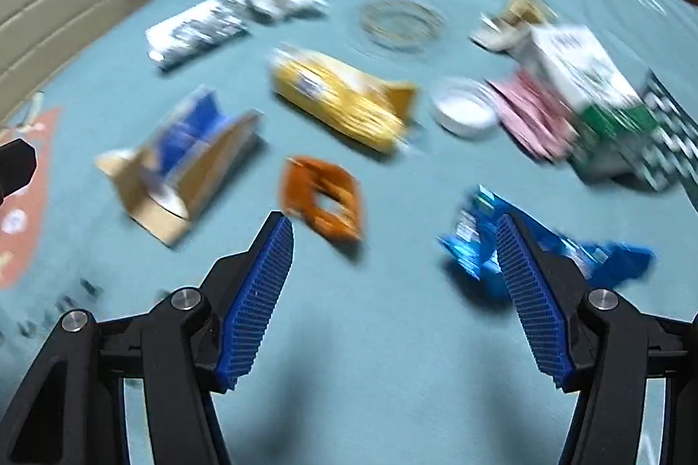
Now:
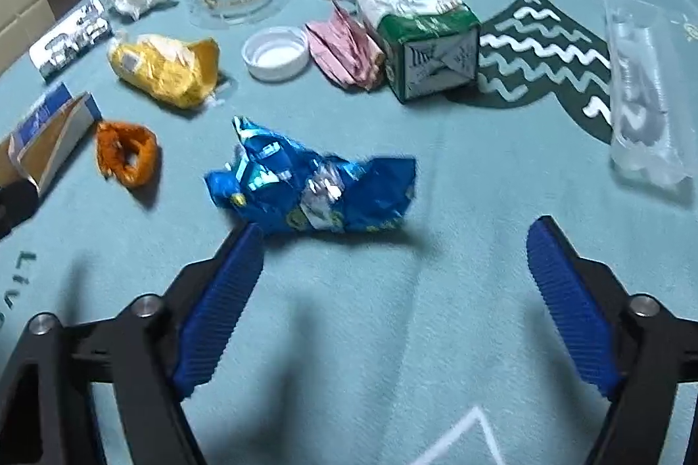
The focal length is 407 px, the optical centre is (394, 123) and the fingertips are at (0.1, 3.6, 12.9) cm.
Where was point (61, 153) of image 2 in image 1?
[217, 178]
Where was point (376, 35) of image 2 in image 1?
[575, 117]
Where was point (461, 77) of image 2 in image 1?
[628, 165]
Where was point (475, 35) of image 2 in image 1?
[652, 134]
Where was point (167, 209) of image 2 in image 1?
[382, 266]
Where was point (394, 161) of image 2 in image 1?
[633, 251]
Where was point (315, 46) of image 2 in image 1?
[503, 108]
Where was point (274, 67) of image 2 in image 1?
[467, 123]
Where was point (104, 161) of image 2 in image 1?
[291, 201]
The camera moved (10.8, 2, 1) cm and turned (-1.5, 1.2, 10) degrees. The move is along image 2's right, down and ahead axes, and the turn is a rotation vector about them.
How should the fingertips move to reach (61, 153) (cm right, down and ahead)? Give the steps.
Match in image 1: (217, 178)
Lens distortion: too large to triangulate
Depth ≈ 17.5 cm
Right of the camera ≈ -19.2 cm
Down from the camera ≈ 1.7 cm
Offset = (right, down, depth) - fingertips = (-19.2, 1.7, 17.5) - (0.1, 3.6, 12.9) = (-19.3, -1.9, 4.6) cm
Would closing now pinch that exact spot? no
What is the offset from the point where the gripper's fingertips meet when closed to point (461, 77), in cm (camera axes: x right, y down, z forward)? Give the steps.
Match in image 1: (628, 165)
Lens distortion: too large to triangulate
Depth ≈ 21.5 cm
Right of the camera = (x - centre x) * depth / focal length = (461 - 394) * 21.5 / 407 = 3.5 cm
Down from the camera = (y - centre y) * depth / focal length = (77 - 123) * 21.5 / 407 = -2.4 cm
Offset = (right, down, depth) - fingertips = (3.5, -2.4, 21.5) - (0.1, 3.6, 12.9) = (3.4, -6.0, 8.6) cm
Would closing now pinch that exact spot? no
